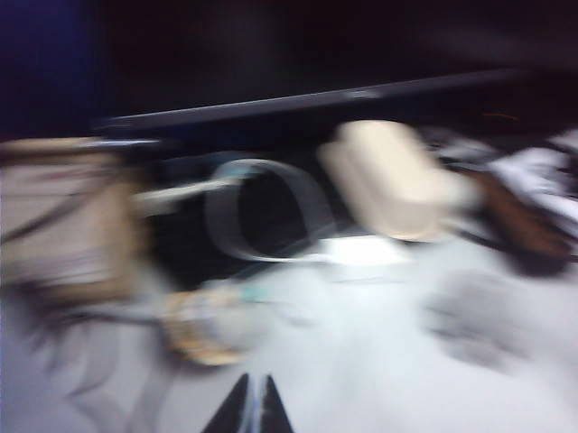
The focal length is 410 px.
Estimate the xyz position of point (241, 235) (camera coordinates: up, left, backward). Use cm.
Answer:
(-2.0, 6.0, -44.6)

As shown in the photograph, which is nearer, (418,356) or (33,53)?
(418,356)

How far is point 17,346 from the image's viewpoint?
305 mm

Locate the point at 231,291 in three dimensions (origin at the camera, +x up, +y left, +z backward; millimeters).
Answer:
(-62, 54, -343)

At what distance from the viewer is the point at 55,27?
472mm

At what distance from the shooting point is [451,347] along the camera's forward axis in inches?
15.09

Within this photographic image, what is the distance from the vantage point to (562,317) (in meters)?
0.42

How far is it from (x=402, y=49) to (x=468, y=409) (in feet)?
1.41

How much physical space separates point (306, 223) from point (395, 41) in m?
0.27

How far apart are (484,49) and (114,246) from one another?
57.3 centimetres

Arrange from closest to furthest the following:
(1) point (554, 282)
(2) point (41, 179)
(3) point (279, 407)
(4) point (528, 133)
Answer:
(3) point (279, 407) < (2) point (41, 179) < (1) point (554, 282) < (4) point (528, 133)

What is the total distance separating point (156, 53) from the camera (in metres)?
0.41

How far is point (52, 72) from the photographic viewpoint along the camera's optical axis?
0.50 meters

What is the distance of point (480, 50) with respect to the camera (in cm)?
60.7

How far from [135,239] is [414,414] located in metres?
0.31

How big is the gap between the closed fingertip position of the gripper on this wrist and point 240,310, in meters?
0.24

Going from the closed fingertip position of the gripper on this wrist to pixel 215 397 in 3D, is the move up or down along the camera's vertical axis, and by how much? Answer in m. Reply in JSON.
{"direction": "down", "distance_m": 0.106}

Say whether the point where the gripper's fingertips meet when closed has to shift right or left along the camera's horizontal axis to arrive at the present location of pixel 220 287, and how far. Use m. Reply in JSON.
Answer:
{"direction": "left", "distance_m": 0.054}

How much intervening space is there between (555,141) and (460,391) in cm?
60.0

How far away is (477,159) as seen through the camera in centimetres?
70.6

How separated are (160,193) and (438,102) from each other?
22.85 inches

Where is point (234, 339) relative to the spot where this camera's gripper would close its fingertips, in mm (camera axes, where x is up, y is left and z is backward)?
(-60, 41, -235)

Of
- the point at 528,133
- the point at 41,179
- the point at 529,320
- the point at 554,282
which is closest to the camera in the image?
the point at 41,179

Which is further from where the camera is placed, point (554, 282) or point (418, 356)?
point (554, 282)

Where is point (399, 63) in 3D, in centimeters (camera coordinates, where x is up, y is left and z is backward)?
(20.7, -13.8, -55.1)

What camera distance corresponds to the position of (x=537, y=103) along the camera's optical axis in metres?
0.73
